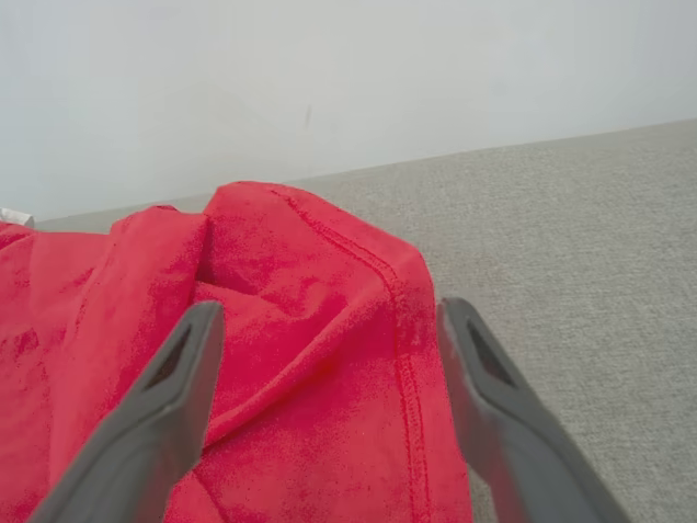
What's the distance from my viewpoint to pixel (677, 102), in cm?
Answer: 51.6 centimeters.
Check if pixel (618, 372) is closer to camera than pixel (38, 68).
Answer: Yep.
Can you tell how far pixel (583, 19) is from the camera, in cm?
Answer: 49.0 centimeters.
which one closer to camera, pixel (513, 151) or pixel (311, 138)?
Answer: Pixel (513, 151).
